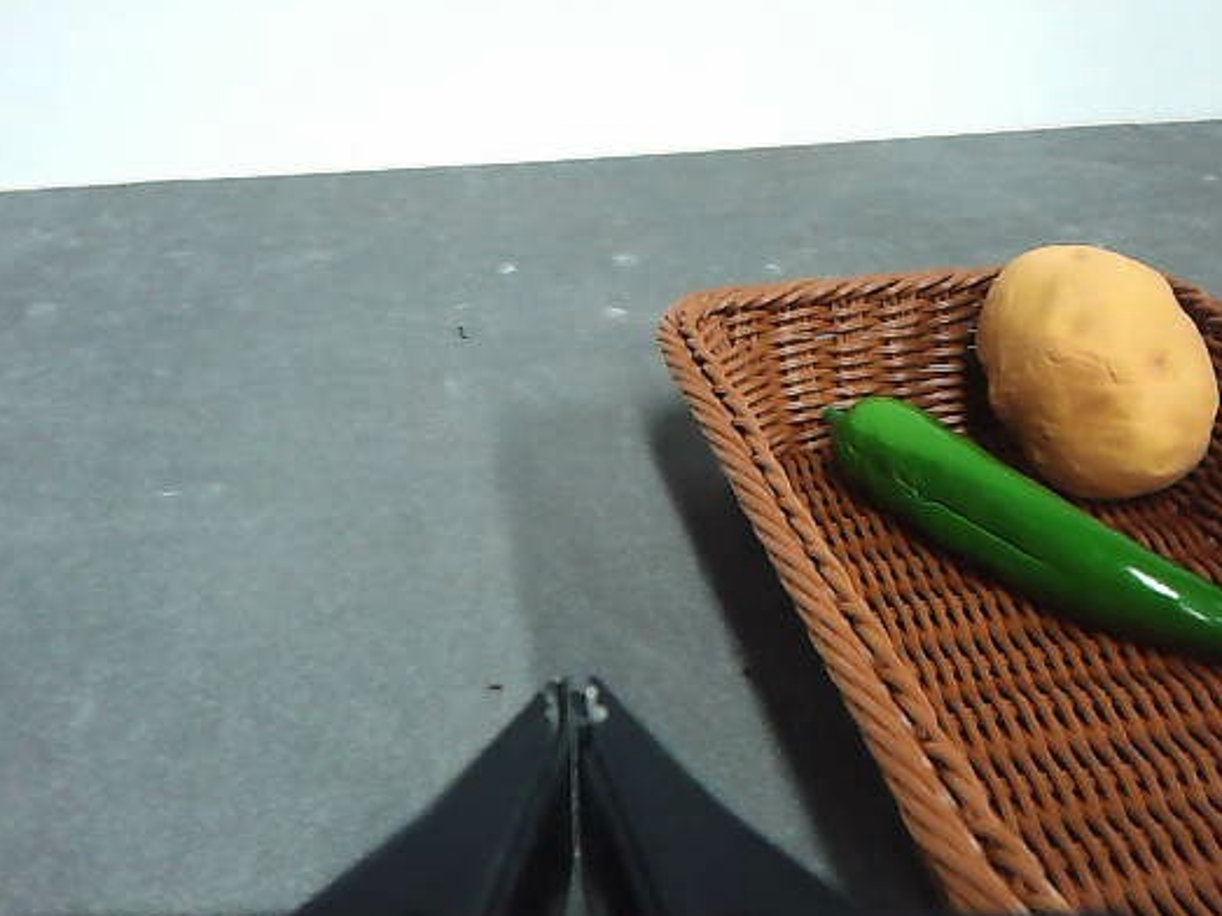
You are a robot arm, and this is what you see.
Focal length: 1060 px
1. If this image were a map with north pointing up, which of the round yellow-orange potato or the green chili pepper at column 984, row 510 would lie further north?
the round yellow-orange potato
2. If you convert top-origin pixel y to y-up coordinates using y' = height - y, which has the smaller y', the green chili pepper at column 984, row 510 or the round yellow-orange potato?
the green chili pepper
